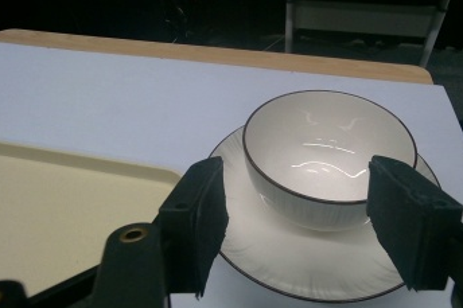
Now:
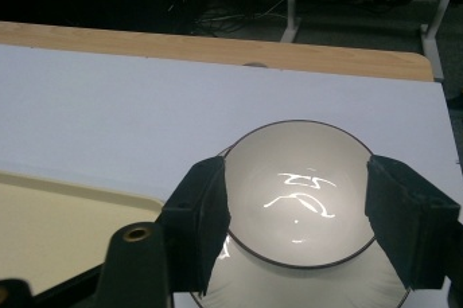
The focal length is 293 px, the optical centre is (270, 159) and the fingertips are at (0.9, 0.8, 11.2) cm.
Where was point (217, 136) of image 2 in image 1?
[224, 120]
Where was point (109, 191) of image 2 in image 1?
[122, 160]
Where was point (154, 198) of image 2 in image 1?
[168, 167]
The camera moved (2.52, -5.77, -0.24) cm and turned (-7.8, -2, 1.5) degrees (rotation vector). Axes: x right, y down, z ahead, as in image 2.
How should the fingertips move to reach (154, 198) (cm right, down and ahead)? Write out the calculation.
Same point in image 1: (168, 167)
Lens distortion: small
With the camera's turn undone = (168, 167) rotated by (7.8, 2, -1.5) degrees = (179, 130)
Parallax in y = 130 - 198 = -68 px
Pixels from centre = 130 - 159 = -29 px
Depth = (focal length · move down - pixels from centre · move ahead) / parallax = (293 · (-5.77) - (-29) · (-0.24)) / (-68) = (-1690.61 - 6.96) / (-68) = -1697.57 / (-68) = 25.0 cm
Right of the camera = (x - centre x) · depth / focal length = (154 - 270) · 25.0 / 293 = -9.9 cm
Down from the camera = (y - centre y) · depth / focal length = (198 - 159) · 25.0 / 293 = 3.3 cm
From the fingertips = (right, down, depth) - fingertips = (-9.9, 3.3, 25.0) - (0.9, 0.8, 11.2) = (-10.8, 2.5, 13.8) cm
Would the fingertips close on that exact spot? no
